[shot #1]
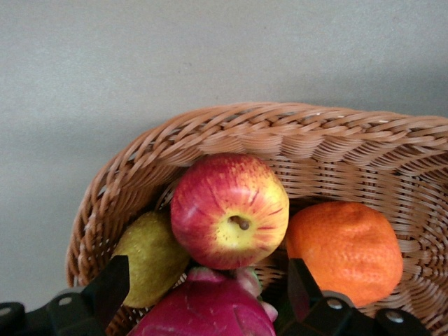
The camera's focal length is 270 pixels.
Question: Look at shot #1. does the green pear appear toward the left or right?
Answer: left

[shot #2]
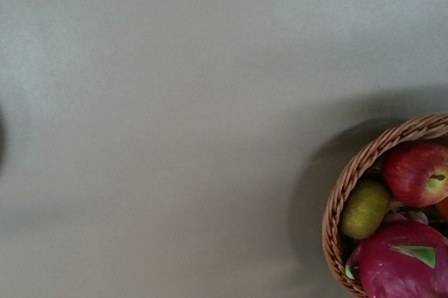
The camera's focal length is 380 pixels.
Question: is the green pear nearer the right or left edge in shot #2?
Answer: right

